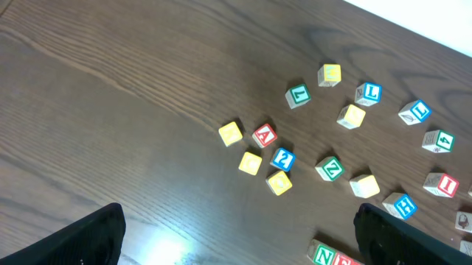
the green-edged cube @ (x=297, y=96) depth (from camera) = 40.8 centimetres
Distance (the yellow-faced cube @ (x=279, y=182), the green-edged cube @ (x=297, y=96)) = 14.9 centimetres
the yellow-faced cube @ (x=279, y=182) z distance from camera = 38.5 centimetres
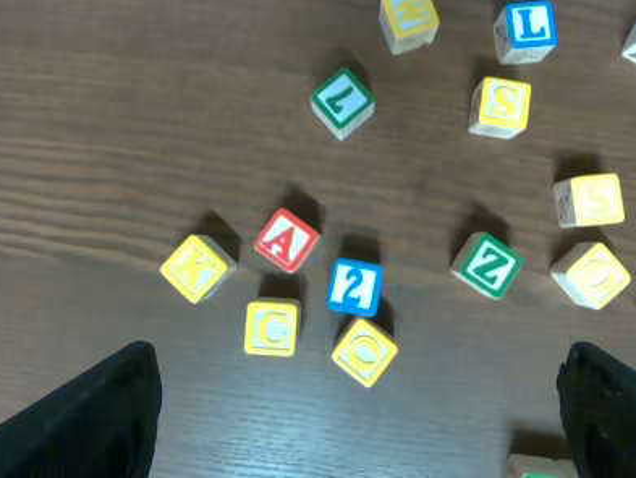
the green-edged cube @ (x=342, y=98) depth (from camera) = 32.6 centimetres
Distance (the green-edged cube @ (x=342, y=98), the yellow-faced cube @ (x=368, y=349)) = 15.2 centimetres
the yellow-faced cube @ (x=368, y=349) z distance from camera = 30.9 centimetres
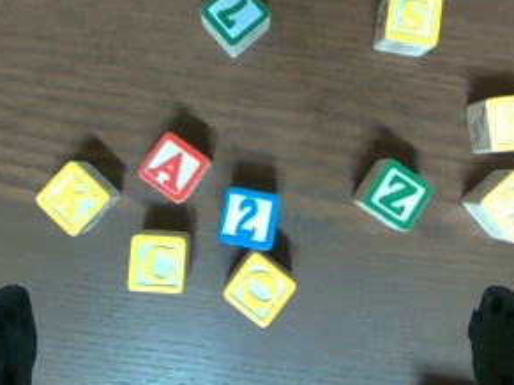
the yellow-faced cube @ (x=262, y=285) depth (from camera) = 30.9 centimetres
Distance (the green-edged cube @ (x=394, y=193), the yellow-faced cube @ (x=262, y=285)) = 8.8 centimetres
the green-edged cube @ (x=394, y=193) z distance from camera = 31.4 centimetres
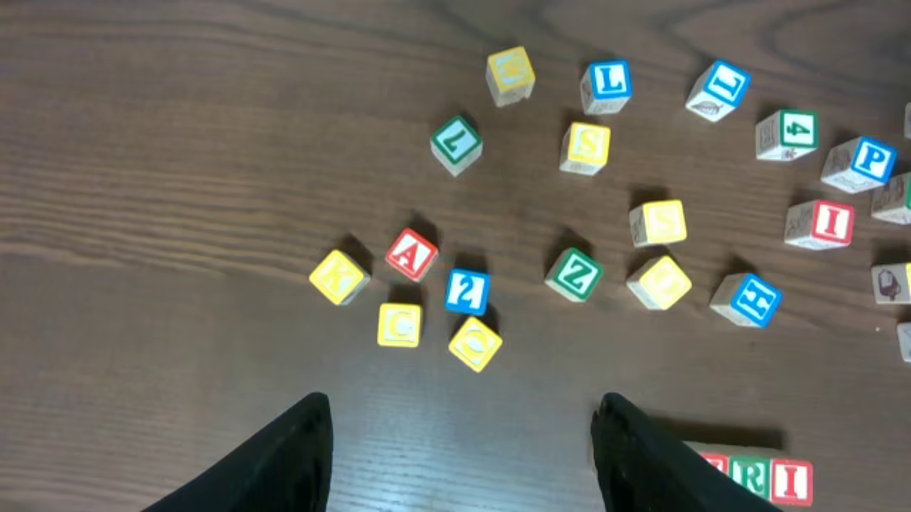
the green-edged cube @ (x=574, y=276) depth (from camera) = 34.1 centimetres
Distance (the yellow-faced cube @ (x=476, y=342), the green-edged cube @ (x=574, y=276)) = 8.7 centimetres
the yellow-faced cube @ (x=476, y=342) z distance from camera = 33.6 centimetres
